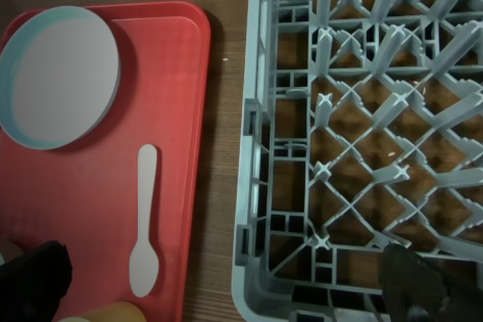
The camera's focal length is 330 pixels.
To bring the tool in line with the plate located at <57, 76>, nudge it left.
